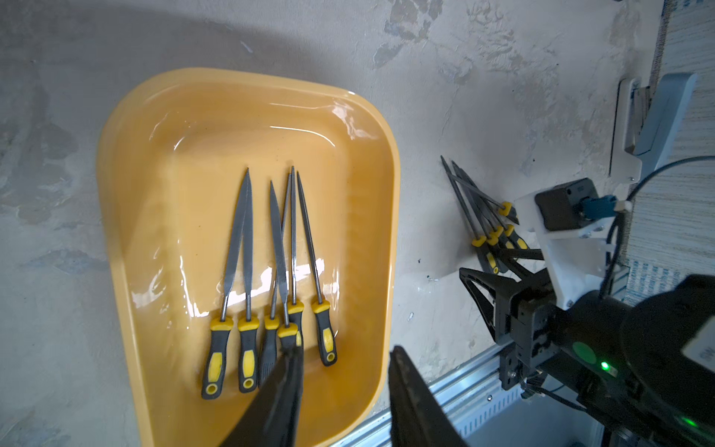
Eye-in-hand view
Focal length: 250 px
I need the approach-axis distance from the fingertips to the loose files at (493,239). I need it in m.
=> 0.211m
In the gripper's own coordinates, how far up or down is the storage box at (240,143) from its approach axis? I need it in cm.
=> 4.9cm up
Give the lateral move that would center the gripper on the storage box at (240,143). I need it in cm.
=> 8.2cm left
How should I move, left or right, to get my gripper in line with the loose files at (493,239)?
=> Right
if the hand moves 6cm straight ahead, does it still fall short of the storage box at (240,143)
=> Yep
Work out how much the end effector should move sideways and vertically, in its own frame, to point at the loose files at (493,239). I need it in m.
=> 0.187m right; 0.079m down
